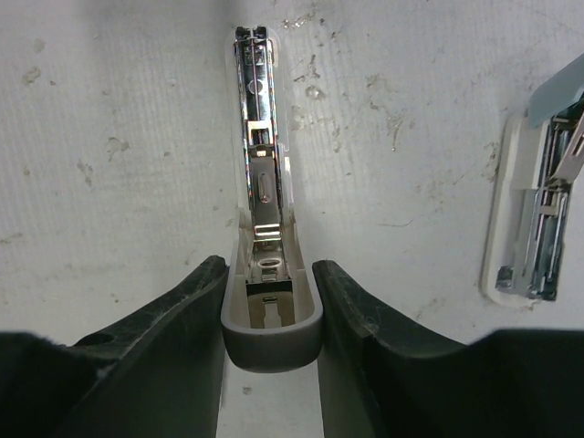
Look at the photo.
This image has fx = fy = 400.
| distance camera to the spot at (x=511, y=26) (centimeters) | 21.3 |
| camera range to the spot at (x=577, y=244) (centimeters) | 22.4 |
| the spot at (x=512, y=88) depth from viewpoint (centimeters) | 21.6 |
| the spot at (x=145, y=297) z distance from camera (centimeters) | 22.0 |
| the spot at (x=463, y=84) distance to camera (centimeters) | 21.5 |
